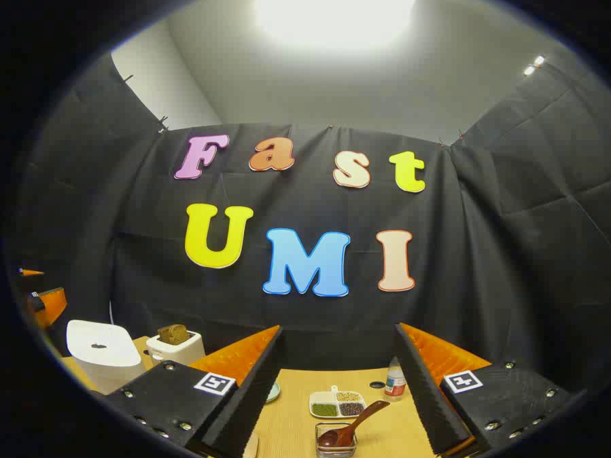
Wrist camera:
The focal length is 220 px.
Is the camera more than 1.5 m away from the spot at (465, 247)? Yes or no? no
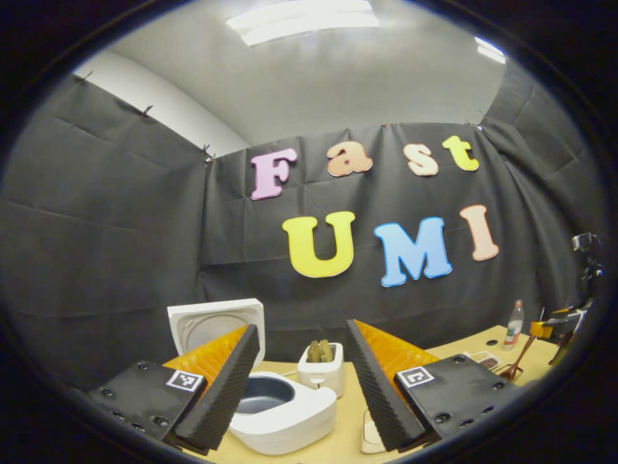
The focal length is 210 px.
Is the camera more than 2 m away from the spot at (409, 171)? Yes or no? no
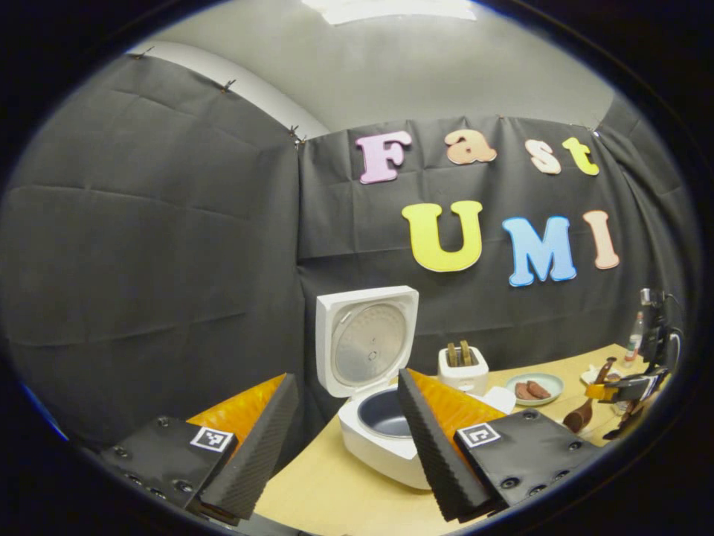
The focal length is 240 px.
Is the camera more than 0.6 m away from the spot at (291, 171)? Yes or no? yes
